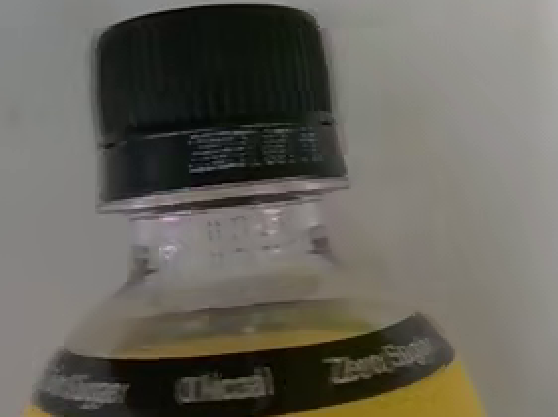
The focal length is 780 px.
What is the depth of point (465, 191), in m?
0.136
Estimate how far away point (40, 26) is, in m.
0.130
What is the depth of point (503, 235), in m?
0.137
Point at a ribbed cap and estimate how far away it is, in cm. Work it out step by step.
Location: (221, 94)
Edges: (205, 8), (223, 184)
Size in pixels = √((223 − 205)² + (184 − 8)²) = 177 px
Physical size ≈ 2.0 cm
Depth = focal length × physical size ÷ size in pixels = 780 × 2.0 ÷ 177 = 8.8 cm
